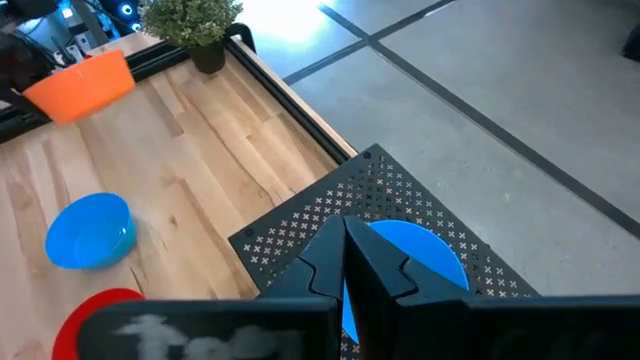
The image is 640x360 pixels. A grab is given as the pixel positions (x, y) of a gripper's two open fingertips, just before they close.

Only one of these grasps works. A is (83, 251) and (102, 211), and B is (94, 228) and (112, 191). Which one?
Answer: B

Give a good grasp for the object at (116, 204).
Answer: [[106, 229], [111, 190]]

